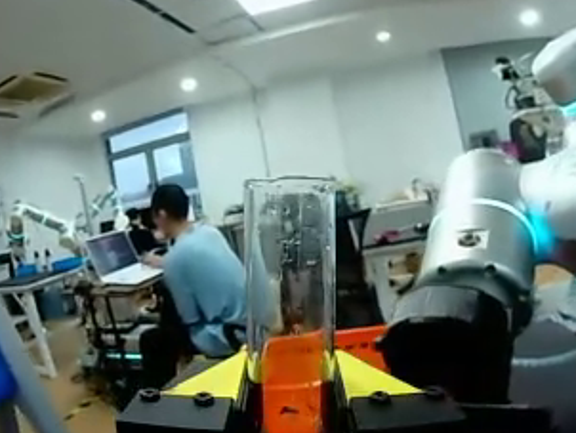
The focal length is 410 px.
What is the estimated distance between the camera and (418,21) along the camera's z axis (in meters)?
3.771

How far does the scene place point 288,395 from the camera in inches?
3.86

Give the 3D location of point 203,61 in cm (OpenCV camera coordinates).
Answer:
(-90.1, -163.3, 401.3)

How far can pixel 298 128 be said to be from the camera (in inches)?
203.53

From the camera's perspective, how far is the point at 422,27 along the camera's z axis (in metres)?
3.949

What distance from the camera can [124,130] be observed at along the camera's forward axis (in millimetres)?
5688

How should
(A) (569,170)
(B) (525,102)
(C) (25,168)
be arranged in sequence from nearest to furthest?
(A) (569,170) → (B) (525,102) → (C) (25,168)

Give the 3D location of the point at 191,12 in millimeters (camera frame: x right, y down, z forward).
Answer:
(-792, -1668, 2956)

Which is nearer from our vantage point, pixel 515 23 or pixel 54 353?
pixel 54 353

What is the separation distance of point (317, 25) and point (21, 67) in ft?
9.239

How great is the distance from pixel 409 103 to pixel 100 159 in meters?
4.639

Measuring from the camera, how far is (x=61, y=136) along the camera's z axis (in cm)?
520.0

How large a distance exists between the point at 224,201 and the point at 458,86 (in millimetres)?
3497

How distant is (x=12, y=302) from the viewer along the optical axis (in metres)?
3.832

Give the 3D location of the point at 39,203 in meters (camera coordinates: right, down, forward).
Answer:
(-3.282, -0.155, 4.628)

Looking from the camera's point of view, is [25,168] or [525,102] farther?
[25,168]

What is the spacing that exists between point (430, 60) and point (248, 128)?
101.69 inches

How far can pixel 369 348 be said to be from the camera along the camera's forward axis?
54.2 centimetres

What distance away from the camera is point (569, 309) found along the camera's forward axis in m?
1.844

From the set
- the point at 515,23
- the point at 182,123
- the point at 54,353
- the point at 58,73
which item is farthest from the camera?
the point at 182,123

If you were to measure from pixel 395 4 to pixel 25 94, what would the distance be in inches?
152.47

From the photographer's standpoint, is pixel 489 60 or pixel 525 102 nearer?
pixel 525 102

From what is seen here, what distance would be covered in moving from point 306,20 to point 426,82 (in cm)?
205.6
